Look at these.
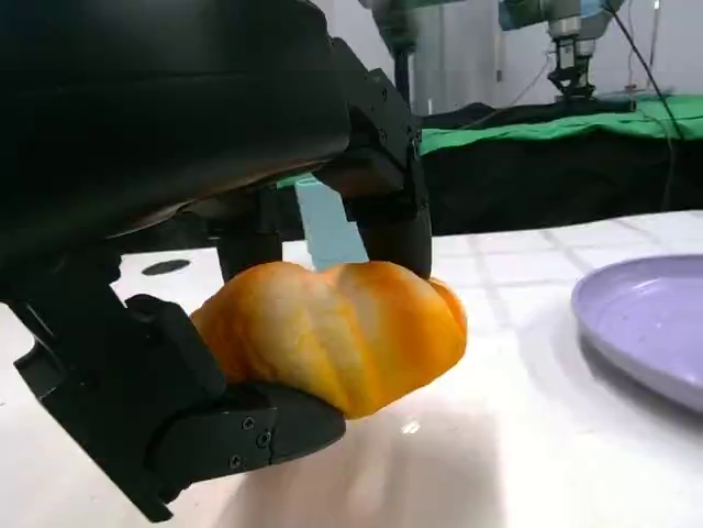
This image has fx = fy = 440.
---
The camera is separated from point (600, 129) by 727 millimeters.
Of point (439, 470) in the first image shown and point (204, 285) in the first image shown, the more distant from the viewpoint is point (204, 285) in the first image shown.
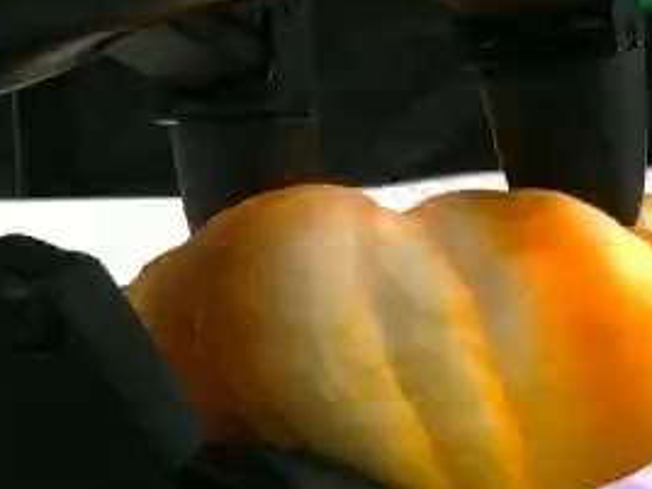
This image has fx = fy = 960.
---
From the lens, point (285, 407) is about 106 millimeters away.
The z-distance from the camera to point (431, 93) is 768 millimeters.
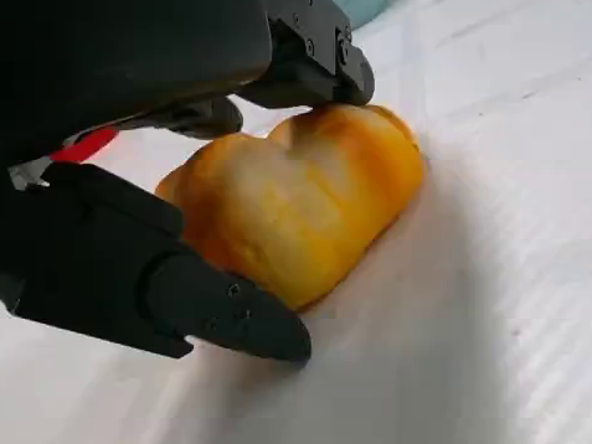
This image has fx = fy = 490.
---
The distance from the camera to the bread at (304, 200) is 139 millimeters.
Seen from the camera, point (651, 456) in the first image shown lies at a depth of 178 millimeters.
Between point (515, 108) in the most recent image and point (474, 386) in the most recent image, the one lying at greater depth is point (515, 108) in the most recent image.
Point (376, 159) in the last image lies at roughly 141 millimeters from the camera.
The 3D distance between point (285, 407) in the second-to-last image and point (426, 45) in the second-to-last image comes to 675 millimeters.
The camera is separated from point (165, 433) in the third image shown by 139 millimeters.
